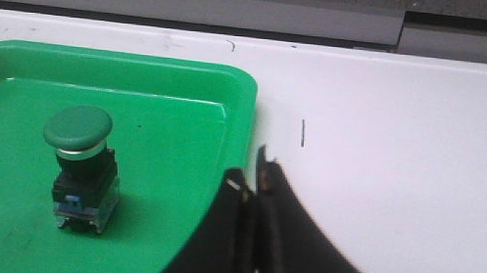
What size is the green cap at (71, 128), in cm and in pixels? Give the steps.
Physical span ≈ 3.7 cm
Edges: (44, 128), (111, 128)
Apparent span = 111 - 44 = 67 px
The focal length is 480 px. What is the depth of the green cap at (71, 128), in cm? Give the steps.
Distance = focal length · physical span / apparent span = 480 · 3.7 / 67 = 26.5 cm
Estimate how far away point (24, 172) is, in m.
0.348
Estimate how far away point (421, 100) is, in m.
0.472
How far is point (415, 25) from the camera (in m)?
0.540
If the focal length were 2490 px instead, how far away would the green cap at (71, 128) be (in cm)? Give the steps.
Distance = focal length · physical span / apparent span = 2490 · 3.7 / 67 = 137.5 cm
